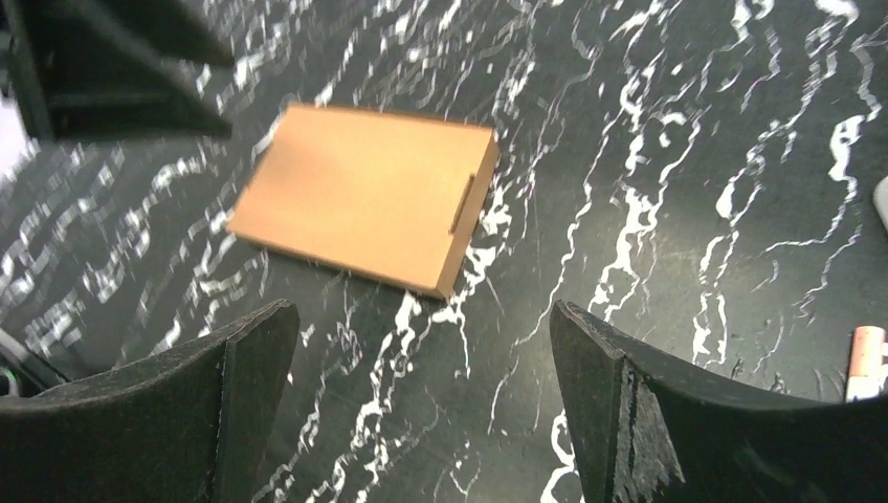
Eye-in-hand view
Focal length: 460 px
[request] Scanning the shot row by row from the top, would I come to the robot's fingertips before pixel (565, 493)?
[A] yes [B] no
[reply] [A] yes
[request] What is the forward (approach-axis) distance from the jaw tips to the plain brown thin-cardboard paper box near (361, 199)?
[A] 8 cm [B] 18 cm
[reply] [B] 18 cm
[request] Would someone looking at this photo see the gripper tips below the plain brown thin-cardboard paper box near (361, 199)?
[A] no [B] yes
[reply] [B] yes
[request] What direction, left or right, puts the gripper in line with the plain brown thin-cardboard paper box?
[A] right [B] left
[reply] [B] left
